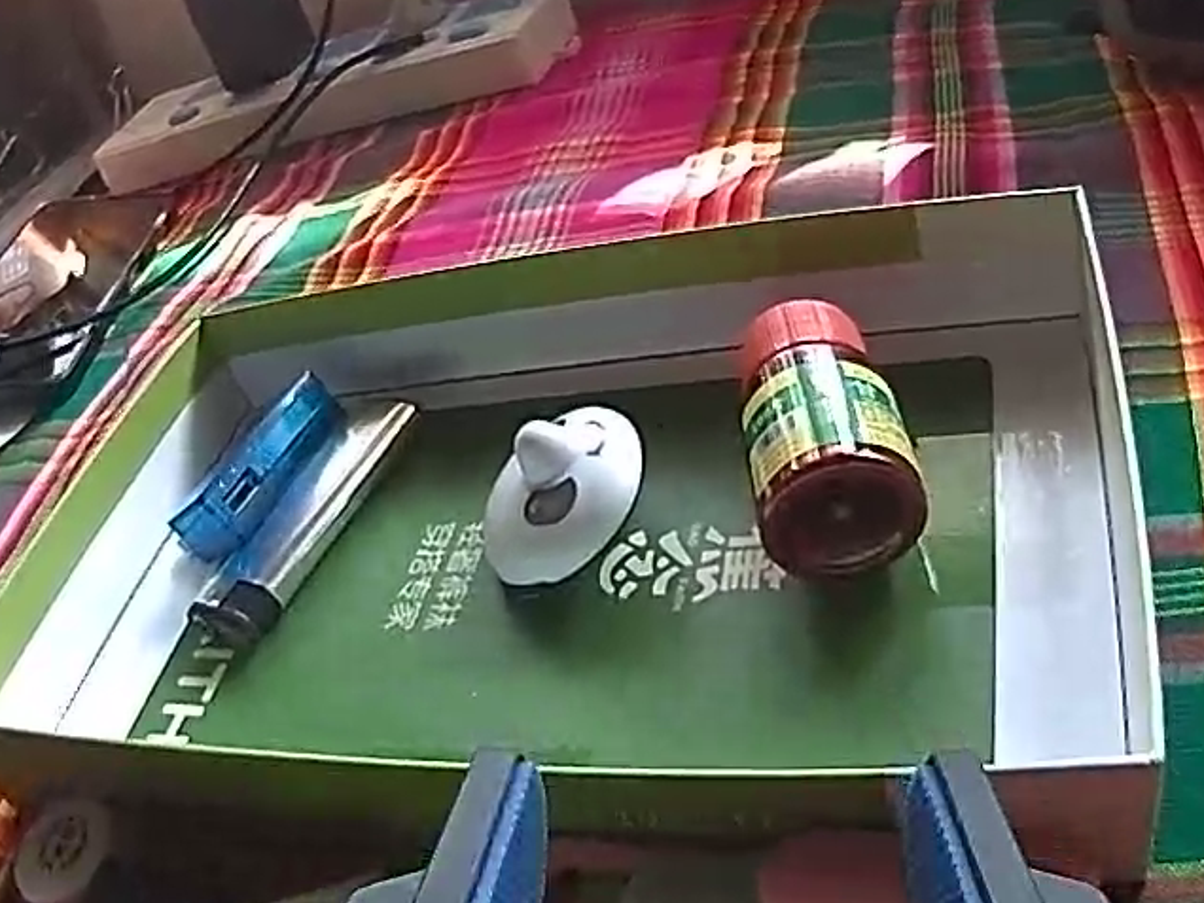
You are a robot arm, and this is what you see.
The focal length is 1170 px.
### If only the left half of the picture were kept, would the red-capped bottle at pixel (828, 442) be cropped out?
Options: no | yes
yes

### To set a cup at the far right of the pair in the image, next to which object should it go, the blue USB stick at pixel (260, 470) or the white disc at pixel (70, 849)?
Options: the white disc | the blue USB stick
the blue USB stick

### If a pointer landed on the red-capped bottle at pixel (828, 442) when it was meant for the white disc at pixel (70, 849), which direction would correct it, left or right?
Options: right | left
left

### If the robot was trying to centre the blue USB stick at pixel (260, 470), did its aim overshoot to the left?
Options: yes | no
no

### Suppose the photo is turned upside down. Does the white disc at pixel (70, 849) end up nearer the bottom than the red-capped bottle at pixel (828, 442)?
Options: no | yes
no

